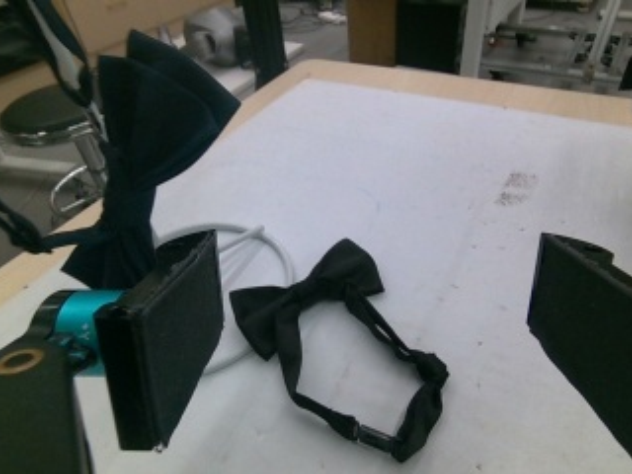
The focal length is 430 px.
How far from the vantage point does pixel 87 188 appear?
4.792ft

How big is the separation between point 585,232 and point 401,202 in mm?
137

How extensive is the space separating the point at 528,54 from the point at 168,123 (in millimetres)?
2442

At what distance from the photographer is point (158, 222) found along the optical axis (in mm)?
363

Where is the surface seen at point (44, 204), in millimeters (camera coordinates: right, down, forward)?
(-956, -115, 1544)

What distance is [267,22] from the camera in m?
1.246

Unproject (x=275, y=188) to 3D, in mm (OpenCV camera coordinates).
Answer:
(-35, -43, 381)

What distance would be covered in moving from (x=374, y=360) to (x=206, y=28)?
7.416 ft

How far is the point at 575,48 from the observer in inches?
76.18

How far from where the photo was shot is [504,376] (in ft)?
0.754

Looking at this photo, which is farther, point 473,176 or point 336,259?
point 473,176

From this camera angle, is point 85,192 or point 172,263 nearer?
point 172,263

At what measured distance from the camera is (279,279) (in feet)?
0.989

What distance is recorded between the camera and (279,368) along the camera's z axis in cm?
25.0

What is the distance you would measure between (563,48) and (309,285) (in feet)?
8.119

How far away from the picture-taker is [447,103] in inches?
18.52

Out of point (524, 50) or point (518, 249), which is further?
point (524, 50)
